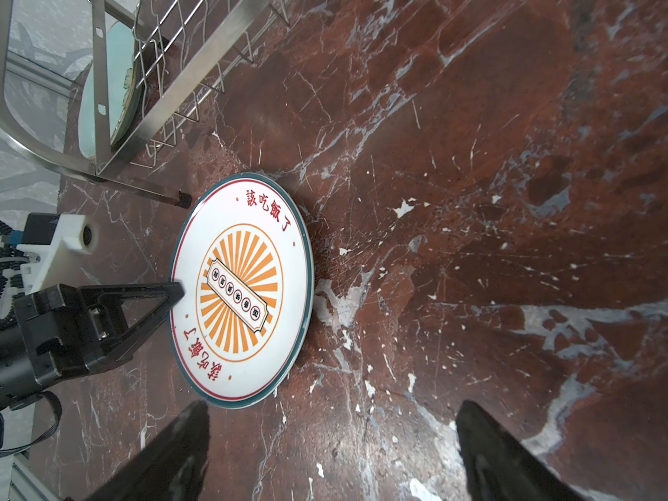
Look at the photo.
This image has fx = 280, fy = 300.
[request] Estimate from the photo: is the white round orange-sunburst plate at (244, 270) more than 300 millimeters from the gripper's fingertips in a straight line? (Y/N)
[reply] N
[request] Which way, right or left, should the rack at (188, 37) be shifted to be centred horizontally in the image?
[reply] right
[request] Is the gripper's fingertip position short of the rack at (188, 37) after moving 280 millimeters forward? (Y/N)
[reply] Y
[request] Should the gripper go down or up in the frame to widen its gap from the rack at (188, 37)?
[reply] down
